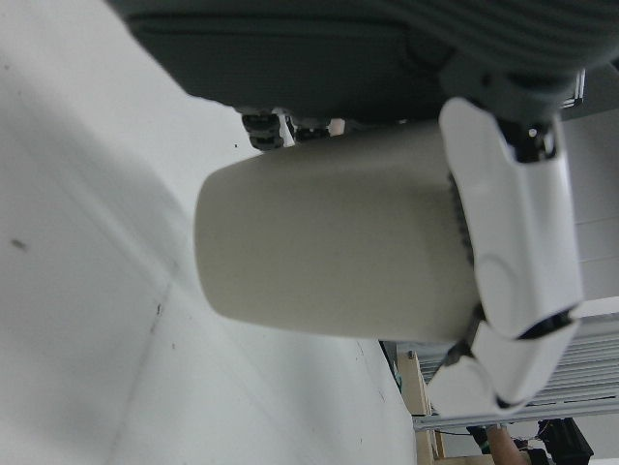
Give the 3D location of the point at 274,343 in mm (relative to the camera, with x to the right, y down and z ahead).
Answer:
(-36, 110, 436)

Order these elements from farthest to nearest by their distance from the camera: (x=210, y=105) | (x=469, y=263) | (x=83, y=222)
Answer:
(x=210, y=105) → (x=83, y=222) → (x=469, y=263)

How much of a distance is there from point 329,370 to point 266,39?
0.569 metres

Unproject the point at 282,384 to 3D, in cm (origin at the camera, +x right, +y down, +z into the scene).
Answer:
(-2.8, 15.0, 43.7)

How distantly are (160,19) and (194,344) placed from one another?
10.30 inches

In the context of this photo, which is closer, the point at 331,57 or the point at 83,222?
the point at 331,57

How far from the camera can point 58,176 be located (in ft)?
0.718

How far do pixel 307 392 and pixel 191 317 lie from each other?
241 mm

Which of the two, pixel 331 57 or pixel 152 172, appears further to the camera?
pixel 152 172

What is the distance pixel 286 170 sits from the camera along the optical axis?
4.89 inches

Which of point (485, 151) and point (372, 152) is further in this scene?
point (372, 152)

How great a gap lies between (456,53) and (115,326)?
0.223 m

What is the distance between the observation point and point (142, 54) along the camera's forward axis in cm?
31.3

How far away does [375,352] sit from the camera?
3.139ft

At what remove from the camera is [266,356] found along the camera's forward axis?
1.353 feet

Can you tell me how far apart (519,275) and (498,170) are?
1.9 centimetres

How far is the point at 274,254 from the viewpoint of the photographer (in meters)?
0.122

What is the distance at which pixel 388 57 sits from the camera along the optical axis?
0.248ft

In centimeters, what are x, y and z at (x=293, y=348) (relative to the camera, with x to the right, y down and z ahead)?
(-1.9, 12.8, 48.6)

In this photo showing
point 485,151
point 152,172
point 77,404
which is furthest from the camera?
point 152,172

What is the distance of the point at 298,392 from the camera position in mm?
473

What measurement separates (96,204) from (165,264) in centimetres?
6.5

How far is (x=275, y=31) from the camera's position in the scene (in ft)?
0.238
